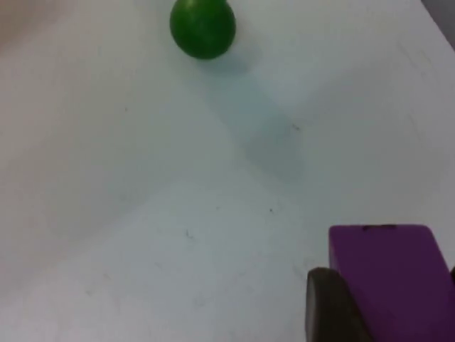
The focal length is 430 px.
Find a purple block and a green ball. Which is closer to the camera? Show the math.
Purple block: pixel (387, 278), depth ≈ 11.1 cm
Green ball: pixel (202, 26), depth ≈ 28.0 cm
Depths: 11.1 < 28.0
Closer to the camera: purple block
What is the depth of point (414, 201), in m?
0.33
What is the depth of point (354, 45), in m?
0.33
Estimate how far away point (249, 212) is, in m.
0.31
